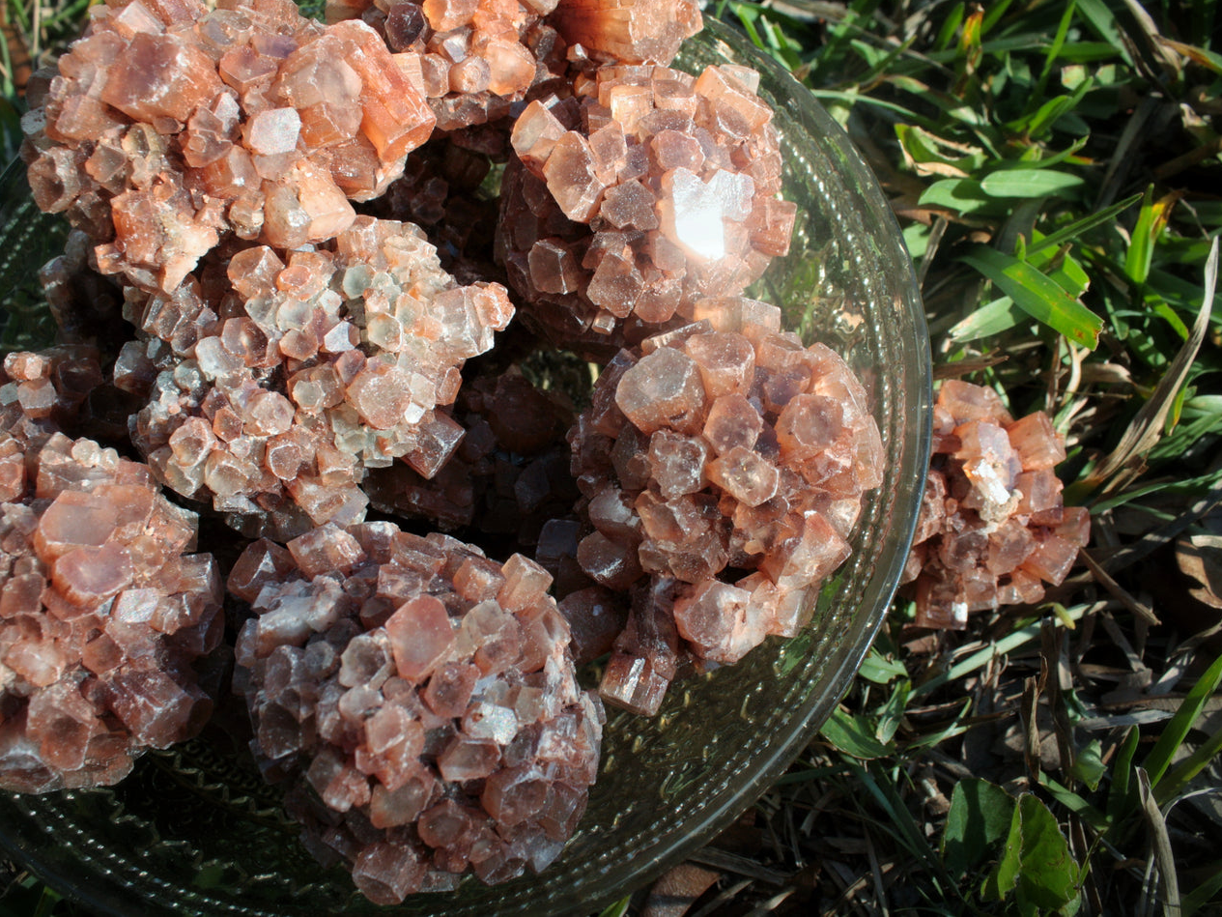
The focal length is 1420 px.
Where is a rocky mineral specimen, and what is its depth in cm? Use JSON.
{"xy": [719, 488], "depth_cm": 20.3}
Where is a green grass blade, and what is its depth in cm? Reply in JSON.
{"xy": [1187, 715], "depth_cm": 24.0}
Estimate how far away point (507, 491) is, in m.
0.238
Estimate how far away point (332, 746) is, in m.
0.185
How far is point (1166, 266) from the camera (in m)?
0.286
